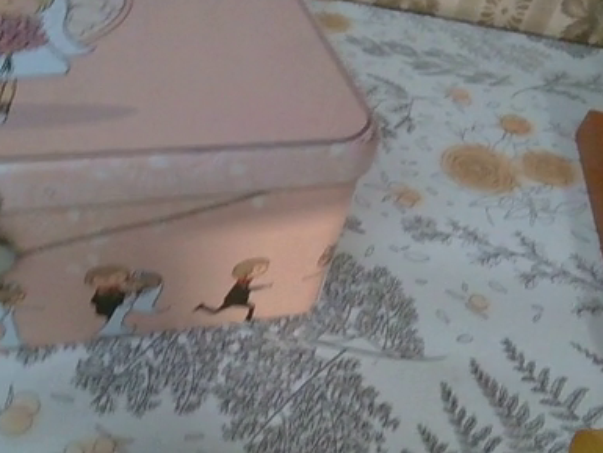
**Question:** What distance separates the spot at pixel x=270, y=308 from the camera?
**Answer:** About 22.9 cm

**Question:** Give me the depth of the spot at pixel x=389, y=65.
**Answer:** About 39.3 cm

**Question:** The spot at pixel x=18, y=270 is less than 36 cm from camera, true?
**Answer:** Yes

**Question:** what is distance of the spot at pixel x=367, y=391 to the camera
**Answer:** About 22.1 cm

**Question:** From the camera, how far is the spot at pixel x=486, y=366?
**Answer:** About 23.9 cm

**Question:** How far is the spot at pixel x=191, y=362 from me, looking through this camera?
**Answer:** About 21.6 cm

**Question:** Looking at this photo, what's the depth of the spot at pixel x=121, y=193?
**Answer:** About 16.6 cm

